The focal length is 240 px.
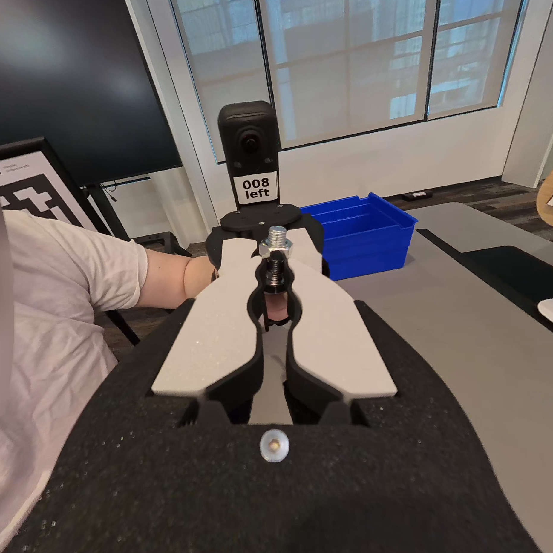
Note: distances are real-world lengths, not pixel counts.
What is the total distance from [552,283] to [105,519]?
579mm

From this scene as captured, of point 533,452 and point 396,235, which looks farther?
point 396,235

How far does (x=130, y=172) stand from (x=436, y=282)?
169.1cm

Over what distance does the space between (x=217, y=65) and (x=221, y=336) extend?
303.7cm

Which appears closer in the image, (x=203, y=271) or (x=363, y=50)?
(x=203, y=271)

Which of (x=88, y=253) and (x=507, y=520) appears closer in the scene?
(x=507, y=520)

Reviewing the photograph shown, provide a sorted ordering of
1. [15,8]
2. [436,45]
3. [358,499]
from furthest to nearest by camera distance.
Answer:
[436,45], [15,8], [358,499]

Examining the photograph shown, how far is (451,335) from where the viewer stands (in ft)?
1.108

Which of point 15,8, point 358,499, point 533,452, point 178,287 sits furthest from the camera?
point 15,8

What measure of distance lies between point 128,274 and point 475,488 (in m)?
0.432

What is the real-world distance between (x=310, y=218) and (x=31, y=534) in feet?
0.675

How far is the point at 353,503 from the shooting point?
0.041m

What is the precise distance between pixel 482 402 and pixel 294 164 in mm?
2778

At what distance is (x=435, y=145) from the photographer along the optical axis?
261.3 centimetres

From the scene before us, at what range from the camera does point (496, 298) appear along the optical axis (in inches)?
14.88

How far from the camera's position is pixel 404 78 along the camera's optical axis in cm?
237.1

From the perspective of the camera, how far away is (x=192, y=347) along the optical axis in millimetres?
74

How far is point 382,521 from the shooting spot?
3.9cm

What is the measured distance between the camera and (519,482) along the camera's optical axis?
0.205 meters

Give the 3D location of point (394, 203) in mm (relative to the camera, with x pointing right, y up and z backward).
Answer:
(1350, 849, -2790)

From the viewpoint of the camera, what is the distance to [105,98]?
1269 millimetres

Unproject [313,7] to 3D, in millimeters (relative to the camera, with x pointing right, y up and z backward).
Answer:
(312, 2339, -2106)

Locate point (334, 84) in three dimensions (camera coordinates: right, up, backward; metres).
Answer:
(0.560, 1.891, -2.384)
